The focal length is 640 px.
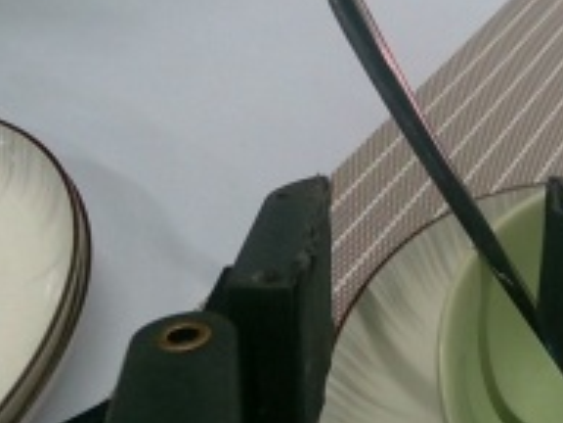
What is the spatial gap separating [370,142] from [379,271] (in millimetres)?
100

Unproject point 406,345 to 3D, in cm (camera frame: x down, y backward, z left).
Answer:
(4.2, -20.1, -4.0)

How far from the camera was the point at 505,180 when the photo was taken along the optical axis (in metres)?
0.264

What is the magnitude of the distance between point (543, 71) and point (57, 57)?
25.8 centimetres

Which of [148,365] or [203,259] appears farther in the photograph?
[203,259]

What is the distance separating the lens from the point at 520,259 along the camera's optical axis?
0.544ft

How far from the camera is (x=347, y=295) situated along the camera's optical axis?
23.9 centimetres

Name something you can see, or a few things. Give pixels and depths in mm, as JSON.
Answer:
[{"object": "spoon", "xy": [423, 151], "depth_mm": 152}]

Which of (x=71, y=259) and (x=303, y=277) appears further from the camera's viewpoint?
(x=71, y=259)

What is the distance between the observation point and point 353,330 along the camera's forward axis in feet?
0.642

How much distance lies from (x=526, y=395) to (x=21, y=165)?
0.665ft

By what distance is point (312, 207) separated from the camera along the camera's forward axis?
94mm

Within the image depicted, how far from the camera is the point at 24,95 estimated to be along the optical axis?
0.344 meters

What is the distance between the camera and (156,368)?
6.6 centimetres

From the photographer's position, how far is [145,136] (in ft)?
1.023

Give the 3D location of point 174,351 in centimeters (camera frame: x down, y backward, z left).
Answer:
(1.4, -6.9, 1.1)

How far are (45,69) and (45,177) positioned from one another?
5.05 inches

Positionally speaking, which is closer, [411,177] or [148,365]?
[148,365]
